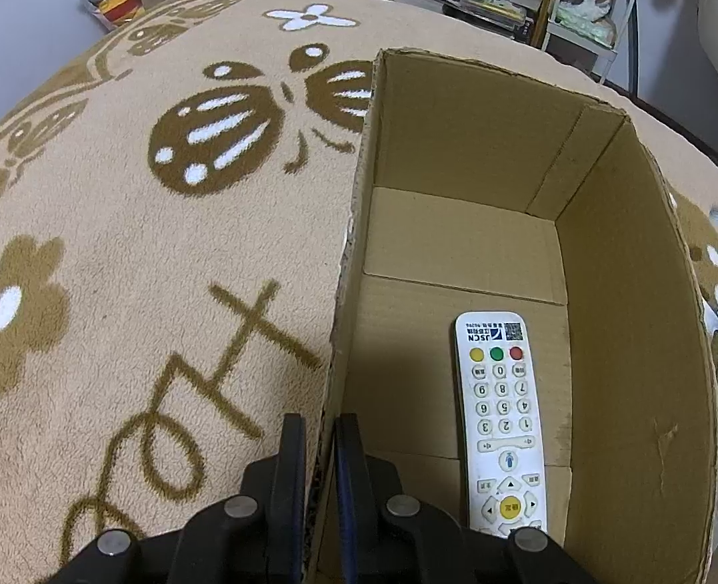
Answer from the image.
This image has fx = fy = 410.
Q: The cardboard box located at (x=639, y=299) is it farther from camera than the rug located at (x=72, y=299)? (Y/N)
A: N
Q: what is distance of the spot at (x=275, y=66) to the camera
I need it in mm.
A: 331 mm
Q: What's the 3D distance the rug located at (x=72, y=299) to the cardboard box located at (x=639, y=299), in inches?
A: 12.6 in
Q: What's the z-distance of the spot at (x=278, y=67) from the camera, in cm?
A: 33.0 cm
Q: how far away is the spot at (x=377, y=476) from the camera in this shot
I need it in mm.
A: 89 mm
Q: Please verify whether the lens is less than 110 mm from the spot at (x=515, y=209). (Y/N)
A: N
